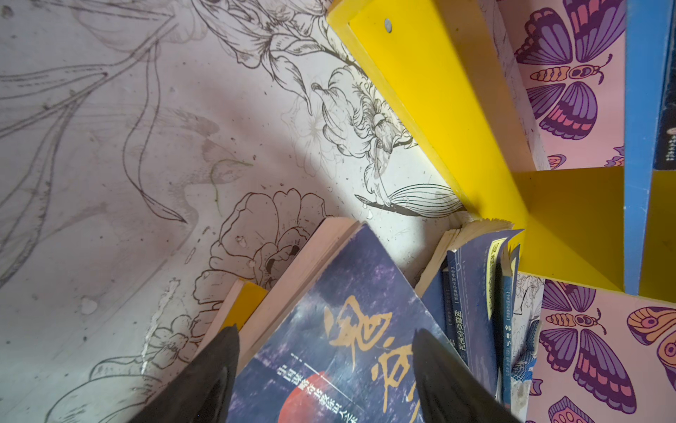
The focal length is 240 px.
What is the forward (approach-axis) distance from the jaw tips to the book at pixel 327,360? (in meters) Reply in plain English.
Measured along the approach axis, the fingertips are short of the book at pixel 327,360 by 0.015 m.
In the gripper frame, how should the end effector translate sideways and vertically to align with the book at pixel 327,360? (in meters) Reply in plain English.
In the end effector's frame, pointing the fingers straight at the book at pixel 327,360 calls for a shift of 0.003 m to the right and 0.034 m down.
